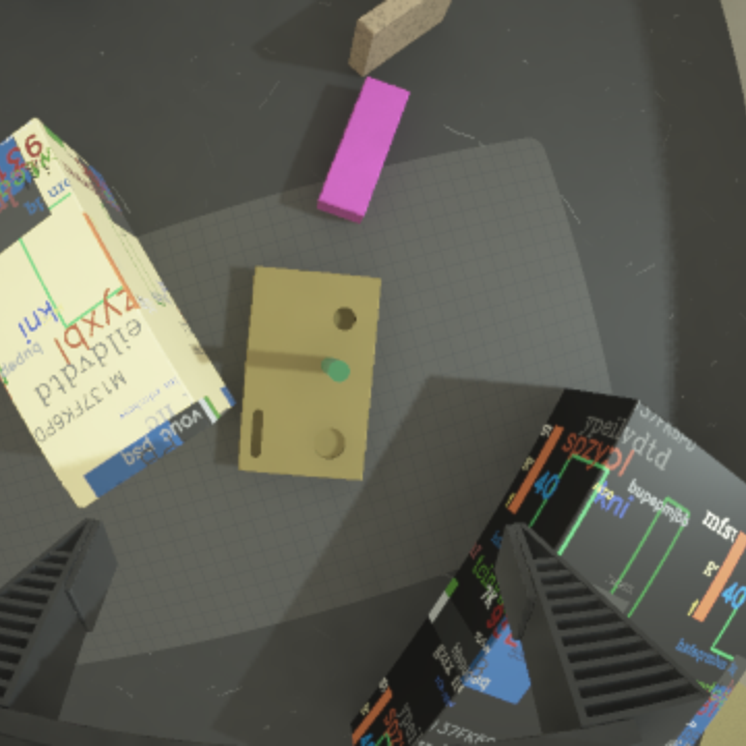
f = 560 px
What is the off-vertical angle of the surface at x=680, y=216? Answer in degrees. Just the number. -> 90
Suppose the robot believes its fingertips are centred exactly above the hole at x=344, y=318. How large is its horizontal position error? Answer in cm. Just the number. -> 6.6
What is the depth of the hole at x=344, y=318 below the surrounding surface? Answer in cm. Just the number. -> 0.7
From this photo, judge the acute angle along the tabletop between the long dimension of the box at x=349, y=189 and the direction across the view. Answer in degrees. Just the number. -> 70
